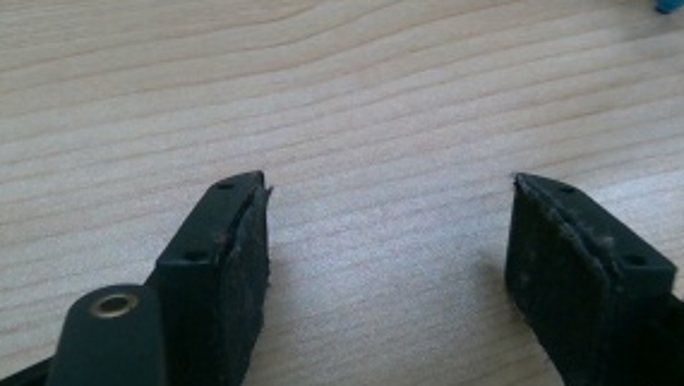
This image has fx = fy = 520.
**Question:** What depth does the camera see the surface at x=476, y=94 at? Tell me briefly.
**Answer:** The camera sees the surface at x=476, y=94 at a depth of 13.3 centimetres.

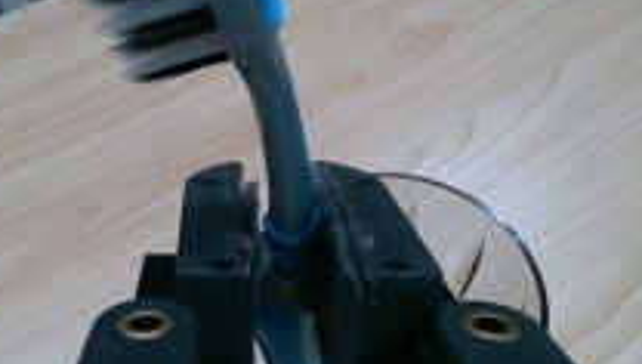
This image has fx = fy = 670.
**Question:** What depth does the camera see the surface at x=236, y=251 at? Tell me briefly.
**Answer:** The camera sees the surface at x=236, y=251 at a depth of 8.4 centimetres.

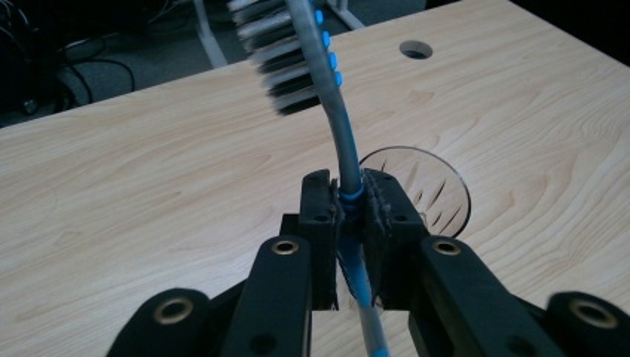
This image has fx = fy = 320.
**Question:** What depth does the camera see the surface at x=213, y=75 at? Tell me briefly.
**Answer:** The camera sees the surface at x=213, y=75 at a depth of 42.5 centimetres.

